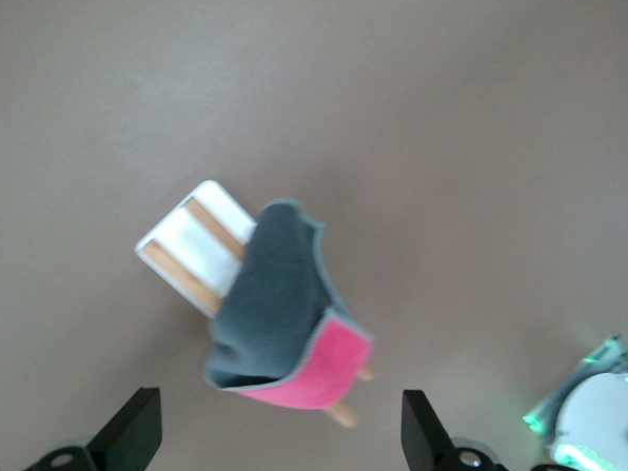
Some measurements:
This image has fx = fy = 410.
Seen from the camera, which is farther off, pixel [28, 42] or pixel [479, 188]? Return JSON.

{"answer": "pixel [479, 188]"}

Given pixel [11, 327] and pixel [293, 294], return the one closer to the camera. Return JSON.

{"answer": "pixel [293, 294]"}

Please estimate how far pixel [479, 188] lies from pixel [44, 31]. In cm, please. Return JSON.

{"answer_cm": 49.1}

